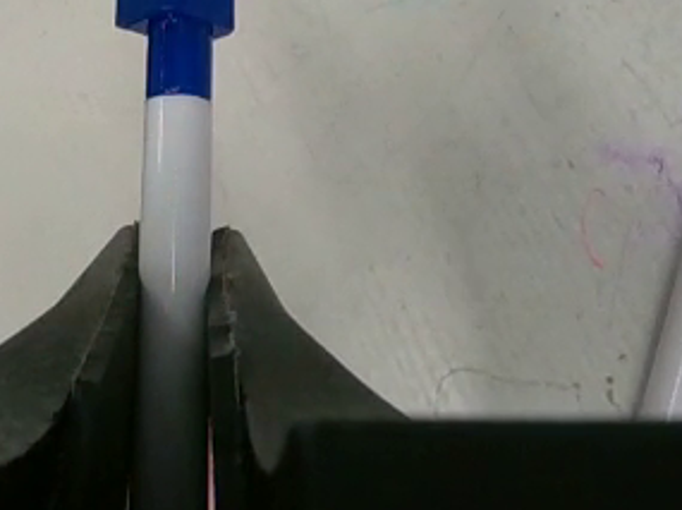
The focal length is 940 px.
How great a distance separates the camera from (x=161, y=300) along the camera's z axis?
0.379 feet

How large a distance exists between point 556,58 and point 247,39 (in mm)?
83

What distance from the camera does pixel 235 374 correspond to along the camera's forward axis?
91mm

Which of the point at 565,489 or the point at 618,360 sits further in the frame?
the point at 618,360

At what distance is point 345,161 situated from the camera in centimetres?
24.6

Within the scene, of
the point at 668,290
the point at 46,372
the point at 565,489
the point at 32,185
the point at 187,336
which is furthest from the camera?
the point at 32,185

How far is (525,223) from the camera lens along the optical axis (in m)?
0.23

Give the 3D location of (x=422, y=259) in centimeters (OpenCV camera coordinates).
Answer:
(2.0, 0.1, 23.9)

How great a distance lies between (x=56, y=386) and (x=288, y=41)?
0.18 metres

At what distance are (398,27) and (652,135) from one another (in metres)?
0.07

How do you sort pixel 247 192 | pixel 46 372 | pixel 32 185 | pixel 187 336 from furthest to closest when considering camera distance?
pixel 32 185 → pixel 247 192 → pixel 187 336 → pixel 46 372

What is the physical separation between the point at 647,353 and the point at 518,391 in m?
0.03

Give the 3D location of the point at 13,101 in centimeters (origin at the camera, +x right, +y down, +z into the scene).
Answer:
(-10.4, -4.8, 28.5)

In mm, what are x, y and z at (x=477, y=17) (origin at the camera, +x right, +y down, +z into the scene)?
(34, -59, 234)

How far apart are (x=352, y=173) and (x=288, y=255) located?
0.03m

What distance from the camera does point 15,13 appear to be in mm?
285

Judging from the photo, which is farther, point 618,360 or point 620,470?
point 618,360

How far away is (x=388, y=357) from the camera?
0.796ft

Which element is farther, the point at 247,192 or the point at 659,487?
the point at 247,192

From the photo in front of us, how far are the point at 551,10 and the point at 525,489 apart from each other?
20.8 cm

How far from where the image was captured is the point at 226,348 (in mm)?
97

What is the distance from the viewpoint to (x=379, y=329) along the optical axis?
24.3 centimetres

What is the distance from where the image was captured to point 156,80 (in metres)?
0.12
